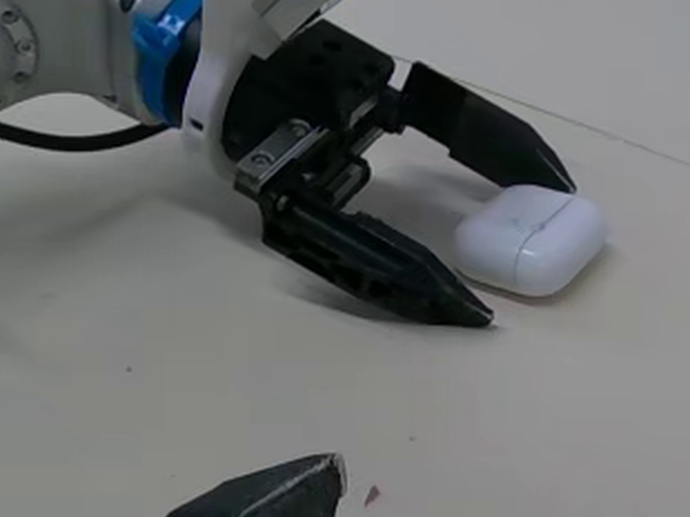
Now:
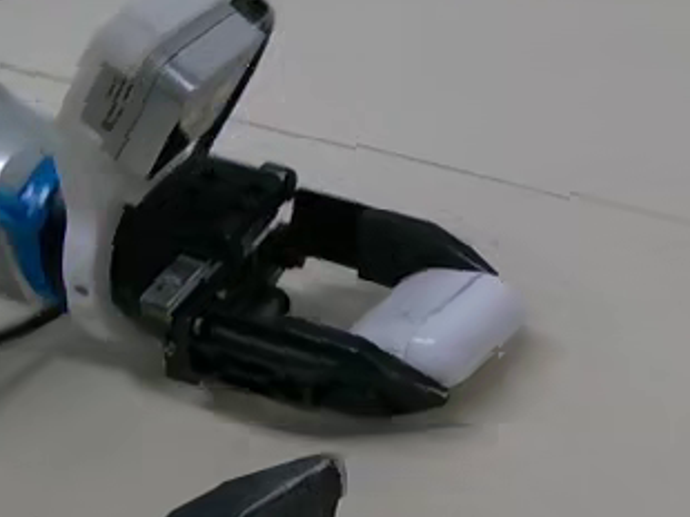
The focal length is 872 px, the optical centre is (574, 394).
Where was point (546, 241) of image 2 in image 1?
[629, 184]
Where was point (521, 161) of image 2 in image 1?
[612, 107]
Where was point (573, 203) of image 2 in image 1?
[659, 153]
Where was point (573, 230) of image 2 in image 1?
[656, 178]
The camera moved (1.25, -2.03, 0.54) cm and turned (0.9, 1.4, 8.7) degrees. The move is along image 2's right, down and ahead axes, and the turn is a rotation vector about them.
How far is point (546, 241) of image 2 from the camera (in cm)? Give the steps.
Match in image 1: (629, 184)
Lens distortion: small
Corrected for the turn = (629, 184) rotated by (-0.9, -1.4, -8.7) degrees = (576, 194)
Shift in y = 194 - 241 = -47 px
Pixels from centre = 194 - 394 = -200 px
Depth = (focal length * move down - pixels from centre * move ahead) / shift = (872 * (-2.03) - (-200) * 0.54) / (-47) = (-1770.16 - (-108)) / (-47) = -1662.16 / (-47) = 35.4 cm
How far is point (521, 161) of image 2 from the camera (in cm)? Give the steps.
Match in image 1: (612, 107)
Lens distortion: small
Corrected for the turn = (612, 107) rotated by (-0.9, -1.4, -8.7) degrees = (548, 121)
Shift in y = 121 - 161 = -40 px
Pixels from centre = 121 - 394 = -273 px
Depth = (focal length * move down - pixels from centre * move ahead) / shift = (872 * (-2.03) - (-273) * 0.54) / (-40) = (-1770.16 - (-147.42)) / (-40) = -1622.74 / (-40) = 40.6 cm
